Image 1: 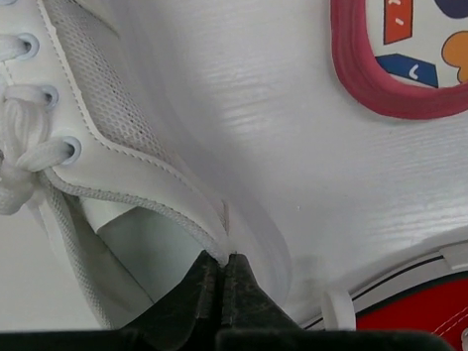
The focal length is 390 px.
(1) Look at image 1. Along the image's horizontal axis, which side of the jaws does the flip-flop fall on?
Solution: Right
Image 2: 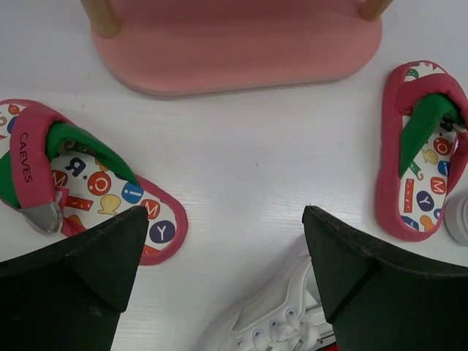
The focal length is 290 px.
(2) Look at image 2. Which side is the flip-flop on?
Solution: Left
